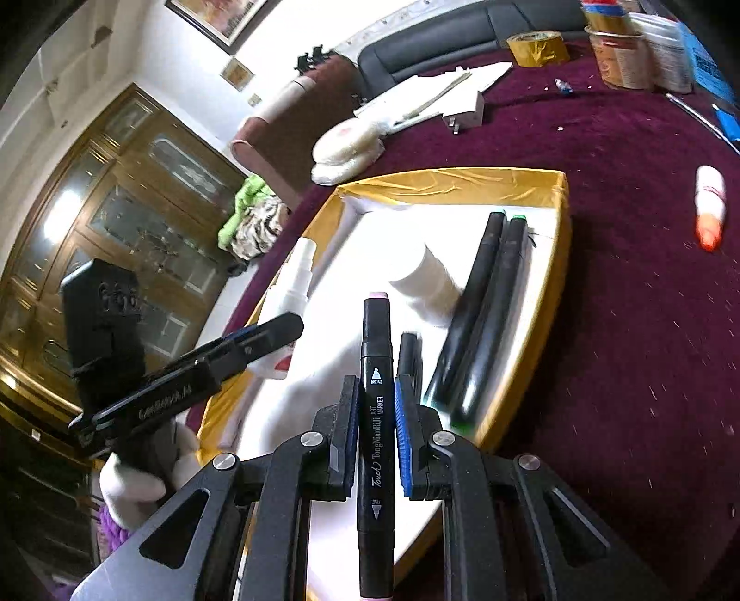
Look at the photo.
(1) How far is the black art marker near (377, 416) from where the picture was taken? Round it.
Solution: ~10cm.
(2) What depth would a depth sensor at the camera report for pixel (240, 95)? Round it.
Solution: ~177cm.
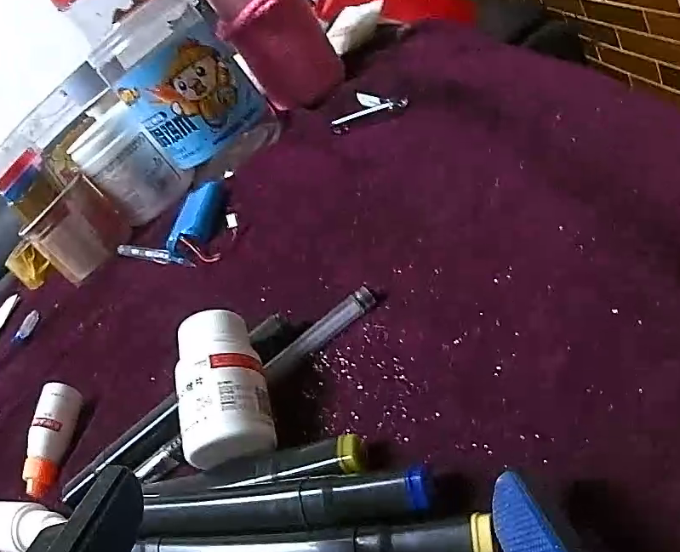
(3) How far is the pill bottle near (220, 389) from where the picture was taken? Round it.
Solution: ~17cm.
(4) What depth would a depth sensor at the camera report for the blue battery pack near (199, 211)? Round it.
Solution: ~37cm.
